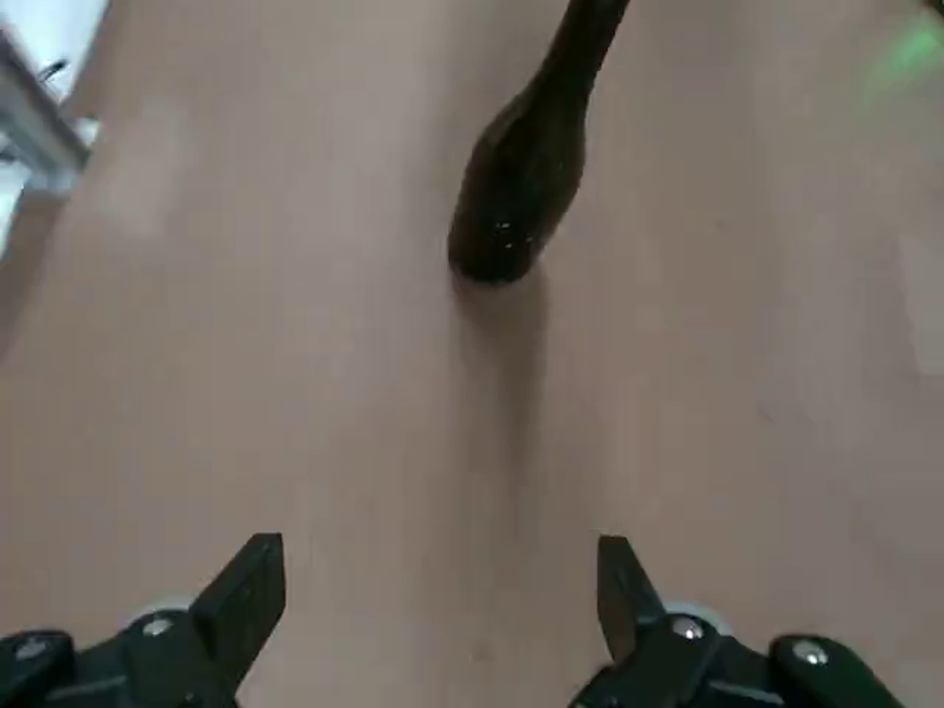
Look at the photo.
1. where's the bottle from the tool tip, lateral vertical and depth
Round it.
4 cm right, then 15 cm up, then 26 cm forward
